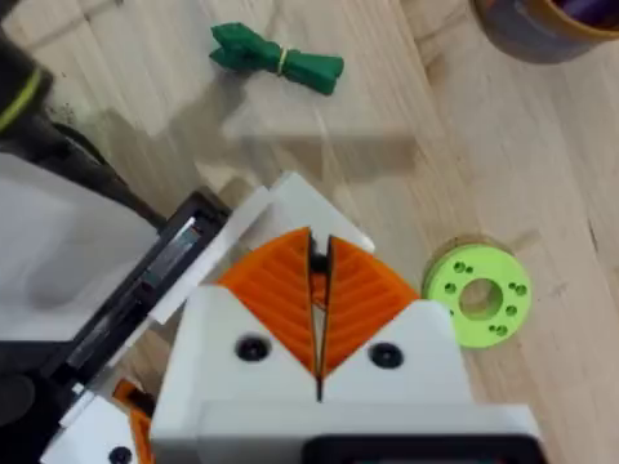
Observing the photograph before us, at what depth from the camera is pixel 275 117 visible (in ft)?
1.221

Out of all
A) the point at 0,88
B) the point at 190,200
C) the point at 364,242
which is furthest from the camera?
the point at 364,242

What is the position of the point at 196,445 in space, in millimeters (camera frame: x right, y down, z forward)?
(-23, 43, 95)

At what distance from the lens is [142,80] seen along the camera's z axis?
1.182 ft

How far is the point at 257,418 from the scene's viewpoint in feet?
0.317

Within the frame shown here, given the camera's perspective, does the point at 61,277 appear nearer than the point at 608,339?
Yes

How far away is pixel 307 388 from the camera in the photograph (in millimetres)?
107

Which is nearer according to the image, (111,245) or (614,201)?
(111,245)

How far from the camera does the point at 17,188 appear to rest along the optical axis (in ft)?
0.393

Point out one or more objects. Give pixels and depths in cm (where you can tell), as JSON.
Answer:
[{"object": "green vegetable", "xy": [274, 58], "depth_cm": 33.9}, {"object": "orange bucket", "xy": [586, 19]}, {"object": "lime-green ring", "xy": [480, 295]}]

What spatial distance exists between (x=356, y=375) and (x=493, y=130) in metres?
0.330

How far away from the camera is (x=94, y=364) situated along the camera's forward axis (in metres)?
0.204

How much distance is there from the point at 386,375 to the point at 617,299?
40.2 cm

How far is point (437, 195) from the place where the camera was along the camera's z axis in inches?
15.47

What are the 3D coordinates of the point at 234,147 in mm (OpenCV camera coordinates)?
(-60, -67, 374)

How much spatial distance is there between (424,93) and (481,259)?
0.143 metres

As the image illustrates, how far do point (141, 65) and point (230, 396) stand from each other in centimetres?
32.2

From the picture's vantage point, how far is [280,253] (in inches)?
6.37
